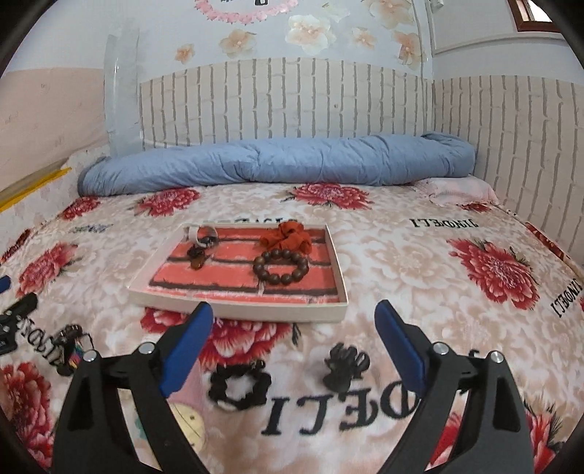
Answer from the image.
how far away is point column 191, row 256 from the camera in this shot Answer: Roughly 40 cm.
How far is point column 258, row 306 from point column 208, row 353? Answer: It comes to 9 cm.
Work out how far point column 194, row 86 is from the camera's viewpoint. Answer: I'd say 98 cm.
